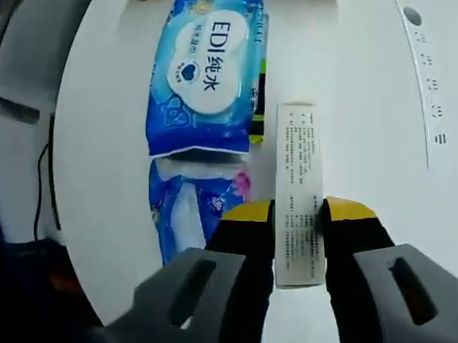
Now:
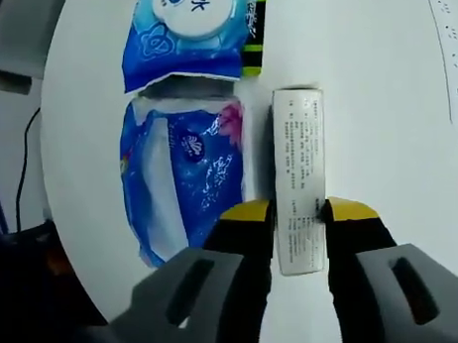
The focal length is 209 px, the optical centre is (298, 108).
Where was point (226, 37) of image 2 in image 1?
[235, 113]
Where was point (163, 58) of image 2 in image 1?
[182, 130]
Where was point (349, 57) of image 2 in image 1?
[336, 123]
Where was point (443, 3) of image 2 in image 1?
[426, 56]
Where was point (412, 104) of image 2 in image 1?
[391, 157]
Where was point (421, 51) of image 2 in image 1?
[402, 107]
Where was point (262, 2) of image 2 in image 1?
[262, 73]
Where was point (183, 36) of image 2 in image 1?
[199, 112]
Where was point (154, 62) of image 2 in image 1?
[174, 133]
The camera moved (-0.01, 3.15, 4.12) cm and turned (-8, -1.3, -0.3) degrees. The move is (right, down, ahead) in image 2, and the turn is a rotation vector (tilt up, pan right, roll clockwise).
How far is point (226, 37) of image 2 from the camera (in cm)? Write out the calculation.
Same point in image 1: (235, 113)
Lens distortion: too large to triangulate
Depth ≈ 13.0 cm
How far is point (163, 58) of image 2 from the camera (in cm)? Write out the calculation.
Same point in image 1: (182, 130)
Lens distortion: too large to triangulate
Depth ≈ 12.3 cm
